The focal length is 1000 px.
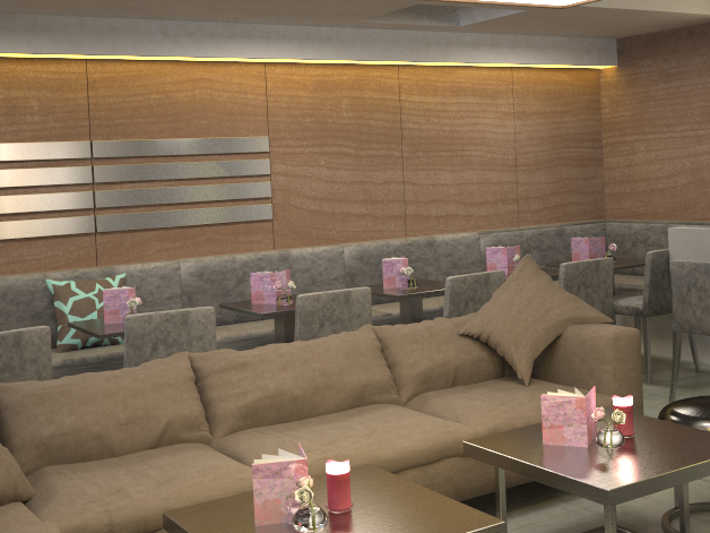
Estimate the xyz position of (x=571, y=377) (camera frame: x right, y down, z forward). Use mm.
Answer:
(888, 452, 4111)

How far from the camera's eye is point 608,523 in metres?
2.86

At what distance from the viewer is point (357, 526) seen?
2587 mm

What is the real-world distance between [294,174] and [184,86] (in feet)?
2.84

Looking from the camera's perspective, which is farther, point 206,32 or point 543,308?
point 206,32

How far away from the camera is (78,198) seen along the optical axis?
5.45 m

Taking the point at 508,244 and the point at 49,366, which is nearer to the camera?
the point at 49,366

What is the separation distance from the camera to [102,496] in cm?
302

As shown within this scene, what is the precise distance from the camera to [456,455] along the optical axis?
354cm

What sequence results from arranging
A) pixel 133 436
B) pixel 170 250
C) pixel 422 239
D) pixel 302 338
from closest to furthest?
pixel 133 436 → pixel 302 338 → pixel 170 250 → pixel 422 239

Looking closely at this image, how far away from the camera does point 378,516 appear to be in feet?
8.70

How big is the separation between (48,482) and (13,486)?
0.49 feet

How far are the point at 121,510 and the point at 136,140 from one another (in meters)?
3.04

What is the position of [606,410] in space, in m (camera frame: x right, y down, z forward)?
(0.90, 0.51, 3.59)

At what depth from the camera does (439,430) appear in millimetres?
3549

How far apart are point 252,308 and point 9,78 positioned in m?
1.79

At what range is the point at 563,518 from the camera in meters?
3.72

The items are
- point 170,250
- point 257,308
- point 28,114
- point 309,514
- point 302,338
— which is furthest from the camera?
point 170,250

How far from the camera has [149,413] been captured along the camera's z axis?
346cm

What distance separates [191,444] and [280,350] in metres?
0.49

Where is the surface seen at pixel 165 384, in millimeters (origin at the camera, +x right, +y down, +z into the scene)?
(-656, 405, 3544)

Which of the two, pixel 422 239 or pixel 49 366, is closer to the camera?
pixel 49 366
